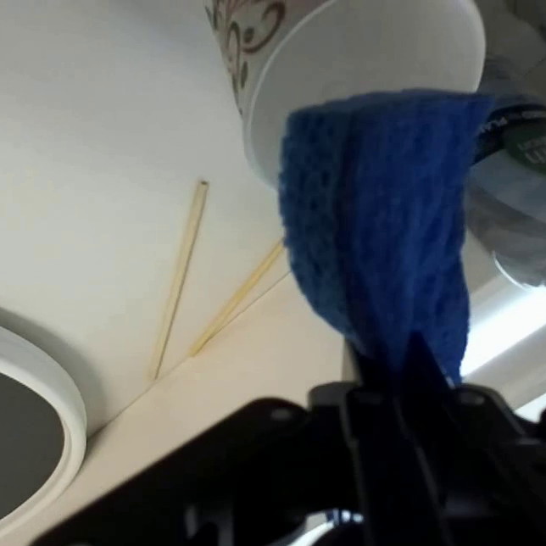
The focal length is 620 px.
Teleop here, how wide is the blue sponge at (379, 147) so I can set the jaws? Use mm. 44 millimetres.
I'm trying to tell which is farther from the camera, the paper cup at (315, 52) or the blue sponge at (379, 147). The paper cup.
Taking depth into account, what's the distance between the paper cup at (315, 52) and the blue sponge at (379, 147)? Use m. 0.068 metres.
